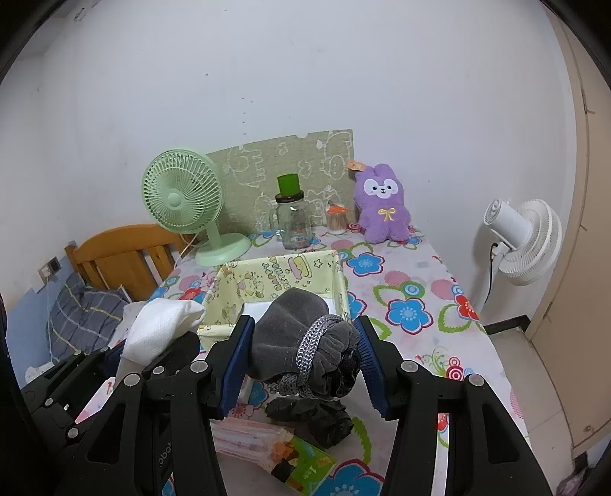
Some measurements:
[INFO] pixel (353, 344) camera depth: 0.10 m
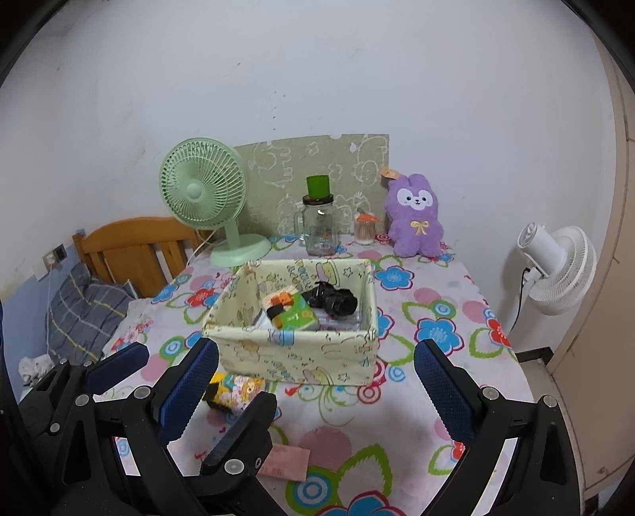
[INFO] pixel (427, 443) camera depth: 0.19 m
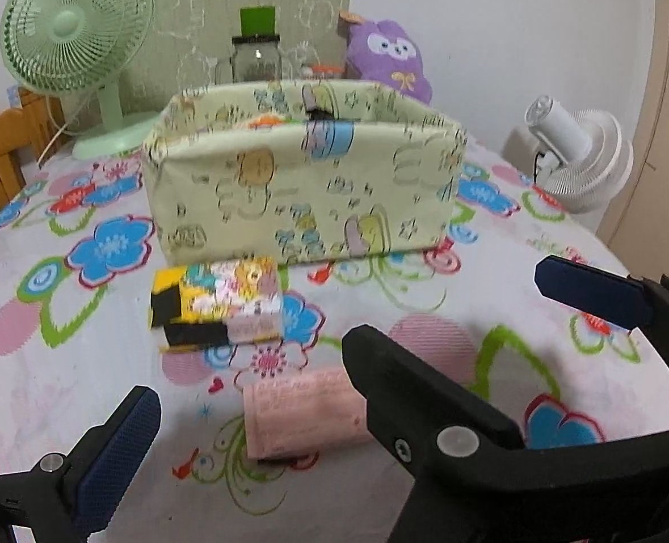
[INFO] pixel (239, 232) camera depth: 0.20 m
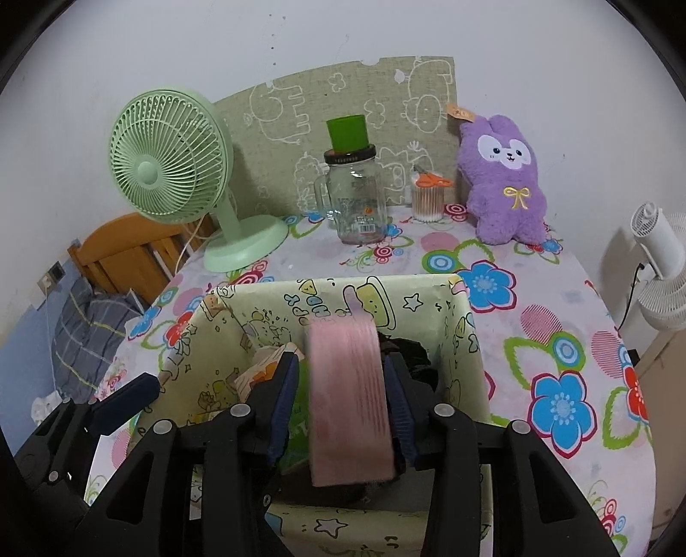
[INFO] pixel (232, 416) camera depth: 0.07 m
